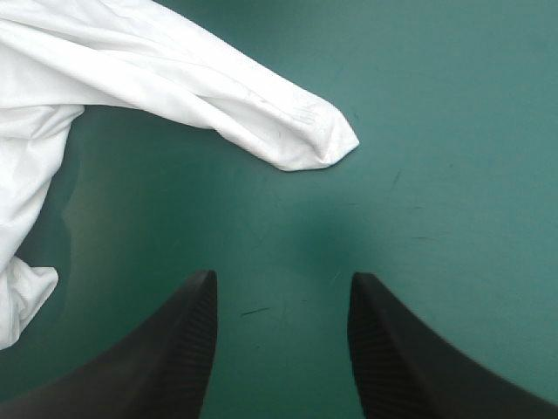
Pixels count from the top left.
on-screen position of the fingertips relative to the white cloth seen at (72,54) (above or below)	Below
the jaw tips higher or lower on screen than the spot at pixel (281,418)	Higher
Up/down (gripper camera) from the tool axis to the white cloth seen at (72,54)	Up
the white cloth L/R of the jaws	Left
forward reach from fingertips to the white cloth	25.1 centimeters
